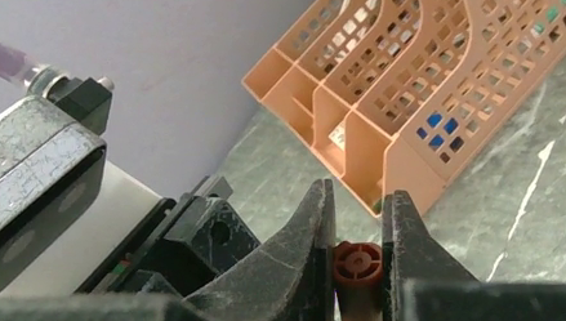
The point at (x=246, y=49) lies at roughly 87.9 centimeters from the camera.
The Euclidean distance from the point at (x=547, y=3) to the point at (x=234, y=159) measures 50.1 centimeters.
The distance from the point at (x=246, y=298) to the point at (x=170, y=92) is 77.2 centimeters.
